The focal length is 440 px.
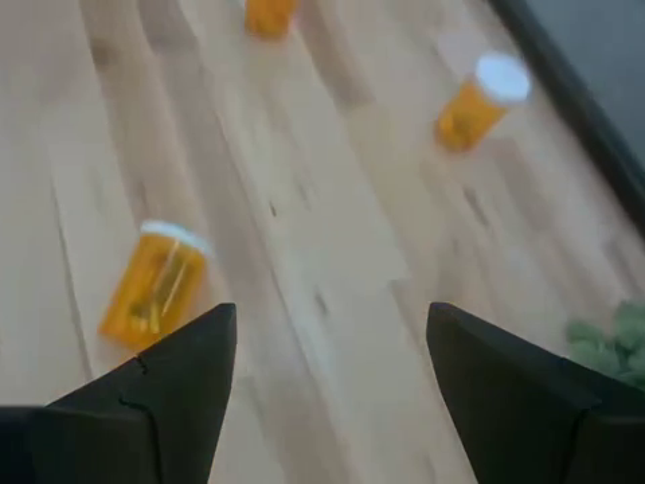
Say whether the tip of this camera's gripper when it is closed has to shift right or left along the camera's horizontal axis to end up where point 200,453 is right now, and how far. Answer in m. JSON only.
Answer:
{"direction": "left", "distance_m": 0.025}

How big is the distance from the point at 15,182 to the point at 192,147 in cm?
11.9

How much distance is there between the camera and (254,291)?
285mm

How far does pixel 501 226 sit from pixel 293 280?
0.18 m

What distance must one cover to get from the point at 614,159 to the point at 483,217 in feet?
0.51

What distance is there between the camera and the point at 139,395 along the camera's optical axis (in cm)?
5.9

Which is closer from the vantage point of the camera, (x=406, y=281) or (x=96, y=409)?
(x=96, y=409)

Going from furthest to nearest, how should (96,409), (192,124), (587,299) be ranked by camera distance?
(587,299) → (192,124) → (96,409)

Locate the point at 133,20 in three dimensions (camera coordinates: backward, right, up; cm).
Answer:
(-34.5, -15.6, 18.3)

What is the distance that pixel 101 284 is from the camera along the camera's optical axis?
0.26 meters

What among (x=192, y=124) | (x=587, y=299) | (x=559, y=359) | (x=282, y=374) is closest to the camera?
(x=559, y=359)

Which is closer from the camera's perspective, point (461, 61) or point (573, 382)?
point (573, 382)

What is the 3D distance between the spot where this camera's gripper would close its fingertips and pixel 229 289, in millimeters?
183

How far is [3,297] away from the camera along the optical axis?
0.792 ft

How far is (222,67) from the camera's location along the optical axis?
0.35 meters

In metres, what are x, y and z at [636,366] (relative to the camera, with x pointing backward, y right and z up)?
(-0.222, 0.154, -0.061)

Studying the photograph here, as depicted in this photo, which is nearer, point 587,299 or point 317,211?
point 317,211

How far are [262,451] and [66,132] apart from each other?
0.25 meters

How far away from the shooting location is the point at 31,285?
0.25 meters

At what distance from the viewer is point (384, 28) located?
42.0 centimetres

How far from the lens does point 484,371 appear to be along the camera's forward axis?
80mm

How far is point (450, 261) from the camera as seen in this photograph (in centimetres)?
33.6

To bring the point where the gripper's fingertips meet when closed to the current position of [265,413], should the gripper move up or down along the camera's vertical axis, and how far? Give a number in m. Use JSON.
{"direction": "down", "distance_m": 0.084}

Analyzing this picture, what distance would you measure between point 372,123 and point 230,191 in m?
0.14

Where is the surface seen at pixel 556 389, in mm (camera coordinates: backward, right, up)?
(-64, 34, -21)

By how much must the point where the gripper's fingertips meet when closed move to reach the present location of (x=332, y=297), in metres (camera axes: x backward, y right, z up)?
(-0.189, 0.004, -0.019)

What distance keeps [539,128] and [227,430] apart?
38.0cm
